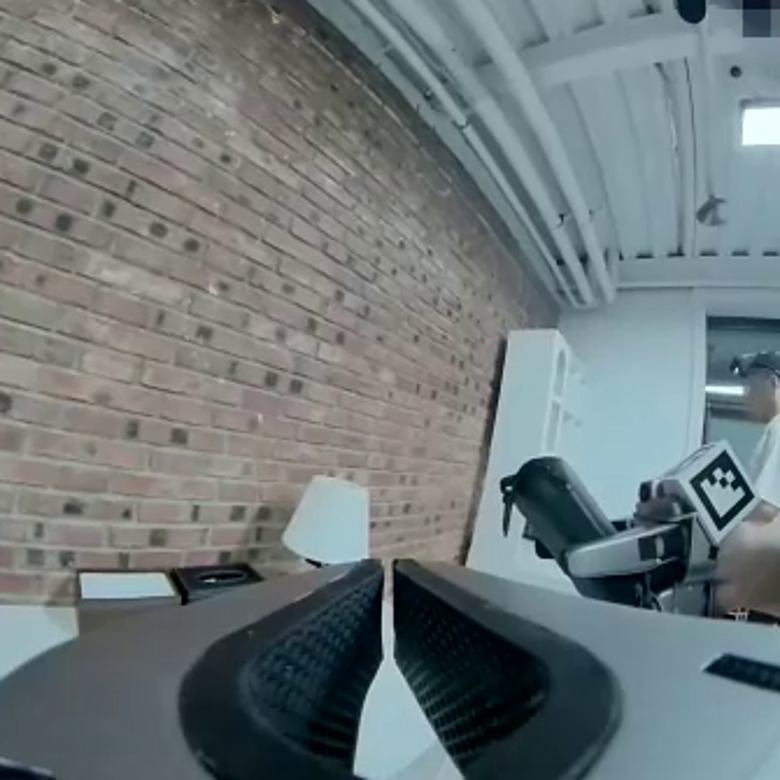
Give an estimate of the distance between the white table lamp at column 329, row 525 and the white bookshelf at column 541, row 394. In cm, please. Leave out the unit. 128.7
